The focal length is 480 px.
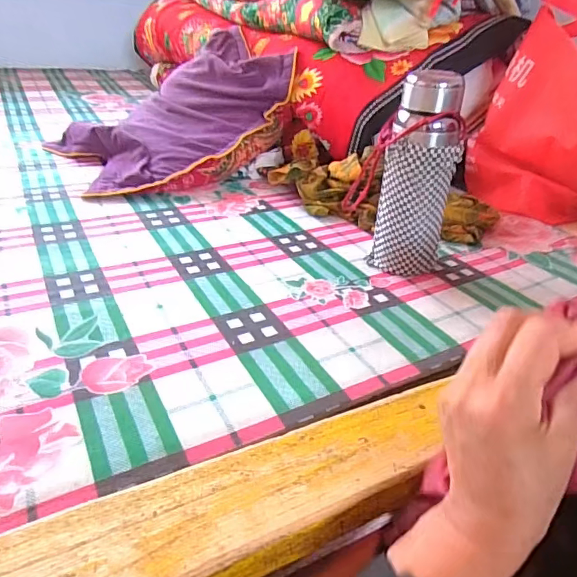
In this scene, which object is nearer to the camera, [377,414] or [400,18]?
[377,414]

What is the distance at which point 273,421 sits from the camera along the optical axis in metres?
0.39

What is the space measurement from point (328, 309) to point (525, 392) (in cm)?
29.7

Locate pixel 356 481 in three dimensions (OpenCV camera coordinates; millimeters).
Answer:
(46, 131, 326)

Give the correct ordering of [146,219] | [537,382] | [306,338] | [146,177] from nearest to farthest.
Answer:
1. [537,382]
2. [306,338]
3. [146,219]
4. [146,177]

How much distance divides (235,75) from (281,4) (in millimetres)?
190

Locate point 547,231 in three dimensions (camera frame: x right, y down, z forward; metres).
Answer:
(0.380, -0.084, 0.705)

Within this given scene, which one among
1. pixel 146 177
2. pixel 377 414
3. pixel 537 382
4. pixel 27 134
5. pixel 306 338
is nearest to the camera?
pixel 537 382

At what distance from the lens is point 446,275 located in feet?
1.98

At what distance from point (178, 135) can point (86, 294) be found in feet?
1.41

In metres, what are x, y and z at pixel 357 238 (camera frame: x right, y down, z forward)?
(0.098, -0.071, 0.687)

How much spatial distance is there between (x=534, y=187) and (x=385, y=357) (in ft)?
1.51

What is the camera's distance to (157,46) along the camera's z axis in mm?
1375

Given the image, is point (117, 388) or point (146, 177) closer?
point (117, 388)

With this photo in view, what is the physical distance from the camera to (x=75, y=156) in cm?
89.4

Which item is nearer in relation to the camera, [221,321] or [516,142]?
[221,321]

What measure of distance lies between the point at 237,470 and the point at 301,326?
0.19 meters

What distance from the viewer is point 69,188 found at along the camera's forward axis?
779mm

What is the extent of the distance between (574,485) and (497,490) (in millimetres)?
60

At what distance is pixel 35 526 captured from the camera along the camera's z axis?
0.954ft

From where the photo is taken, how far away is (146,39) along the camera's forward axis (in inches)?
57.24

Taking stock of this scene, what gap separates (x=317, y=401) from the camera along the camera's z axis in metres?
0.41

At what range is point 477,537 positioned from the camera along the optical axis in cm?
25.4
